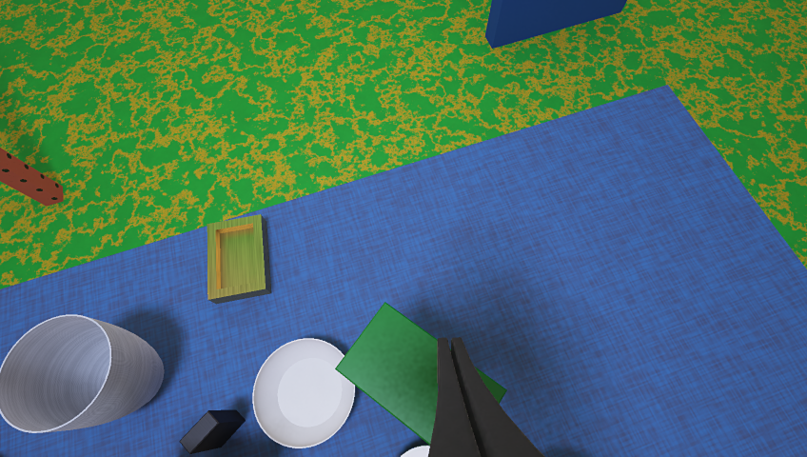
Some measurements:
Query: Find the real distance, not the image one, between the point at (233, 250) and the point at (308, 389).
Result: around 16.9 centimeters
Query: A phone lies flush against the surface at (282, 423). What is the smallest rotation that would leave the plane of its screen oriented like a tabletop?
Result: around 49 degrees
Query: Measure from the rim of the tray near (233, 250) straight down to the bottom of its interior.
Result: around 1.1 centimeters
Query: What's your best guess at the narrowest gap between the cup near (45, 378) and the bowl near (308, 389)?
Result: around 9.1 centimeters
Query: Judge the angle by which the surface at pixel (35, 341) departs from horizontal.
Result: around 89 degrees
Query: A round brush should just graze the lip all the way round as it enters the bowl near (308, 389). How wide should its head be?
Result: around 9.0 centimeters
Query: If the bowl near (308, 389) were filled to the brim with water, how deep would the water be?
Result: around 2.3 centimeters
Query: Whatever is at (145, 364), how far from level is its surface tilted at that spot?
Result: around 84 degrees
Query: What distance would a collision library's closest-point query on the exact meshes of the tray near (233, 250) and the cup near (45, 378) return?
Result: around 6.3 centimeters
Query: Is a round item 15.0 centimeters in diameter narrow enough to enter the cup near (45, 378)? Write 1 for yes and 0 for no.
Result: 0
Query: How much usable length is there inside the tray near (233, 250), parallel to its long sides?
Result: around 6.7 centimeters
